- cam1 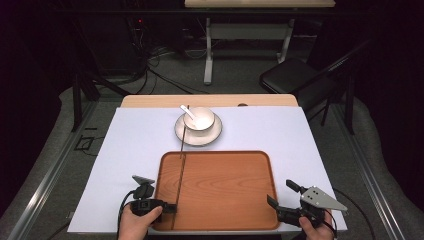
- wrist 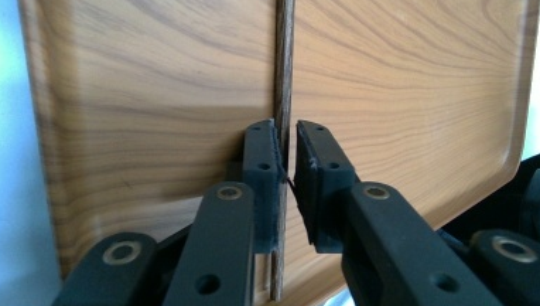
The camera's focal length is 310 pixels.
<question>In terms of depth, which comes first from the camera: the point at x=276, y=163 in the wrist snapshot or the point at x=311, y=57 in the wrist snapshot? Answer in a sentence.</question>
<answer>Of the two, the point at x=276, y=163 in the wrist snapshot and the point at x=311, y=57 in the wrist snapshot, the one nearest the camera is the point at x=276, y=163 in the wrist snapshot.</answer>
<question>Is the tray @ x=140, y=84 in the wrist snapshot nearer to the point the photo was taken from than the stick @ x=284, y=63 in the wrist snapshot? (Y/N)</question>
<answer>Y</answer>
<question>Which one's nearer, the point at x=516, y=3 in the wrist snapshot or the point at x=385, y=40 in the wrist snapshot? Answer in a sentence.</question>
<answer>From the camera's viewpoint, the closer of the point at x=516, y=3 in the wrist snapshot and the point at x=385, y=40 in the wrist snapshot is the point at x=385, y=40 in the wrist snapshot.</answer>
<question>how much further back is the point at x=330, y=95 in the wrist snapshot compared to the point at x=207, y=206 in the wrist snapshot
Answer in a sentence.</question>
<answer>The additional distance from the camera to the point at x=330, y=95 in the wrist snapshot, beyond the point at x=207, y=206 in the wrist snapshot, is 0.059 m.</answer>
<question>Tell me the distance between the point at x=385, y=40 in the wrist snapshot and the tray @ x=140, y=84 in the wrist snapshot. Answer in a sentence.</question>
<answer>The estimated distance from the tray @ x=140, y=84 in the wrist snapshot to the point at x=385, y=40 in the wrist snapshot is 0.117 m.</answer>
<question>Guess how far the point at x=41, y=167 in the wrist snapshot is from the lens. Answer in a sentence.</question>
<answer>The depth at the point at x=41, y=167 in the wrist snapshot is 0.070 m.</answer>
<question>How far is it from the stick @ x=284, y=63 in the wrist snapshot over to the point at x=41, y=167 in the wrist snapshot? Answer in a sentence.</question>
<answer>The distance from the stick @ x=284, y=63 in the wrist snapshot to the point at x=41, y=167 in the wrist snapshot is 0.077 m.</answer>
